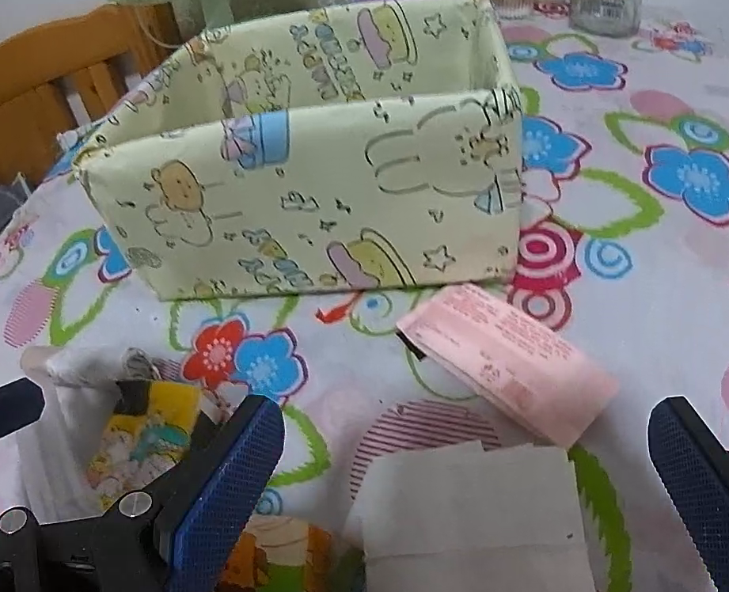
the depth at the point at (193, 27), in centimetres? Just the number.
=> 63.2
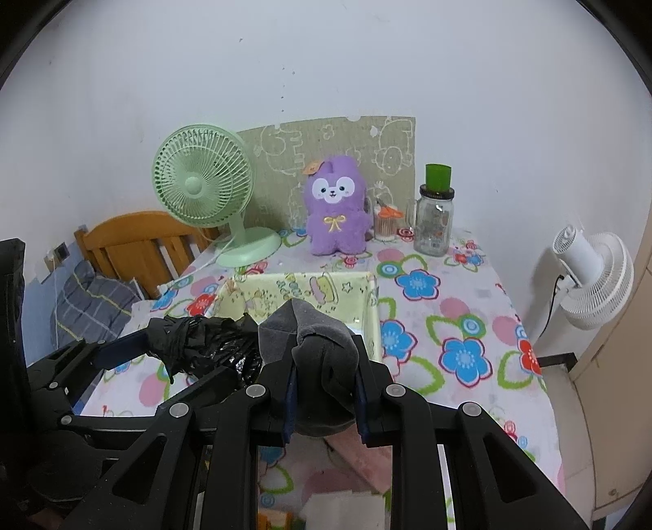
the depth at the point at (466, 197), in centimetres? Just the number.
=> 53.6
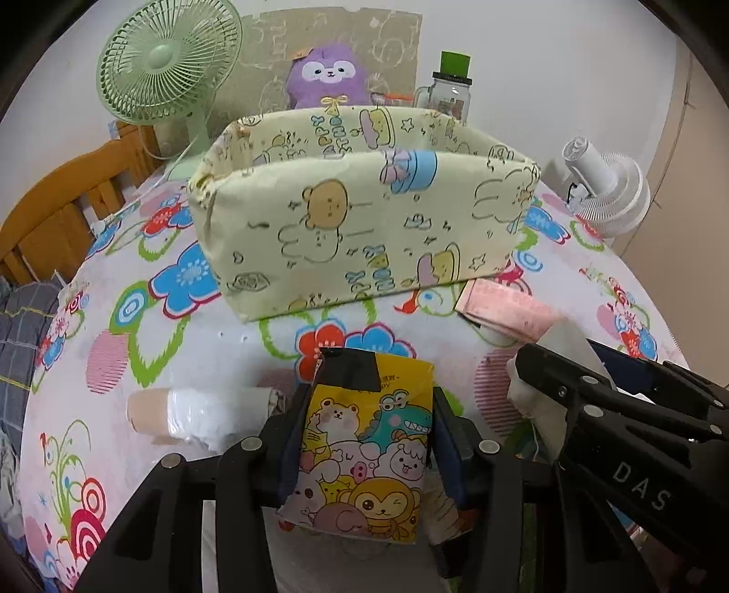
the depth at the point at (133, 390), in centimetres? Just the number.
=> 13.4
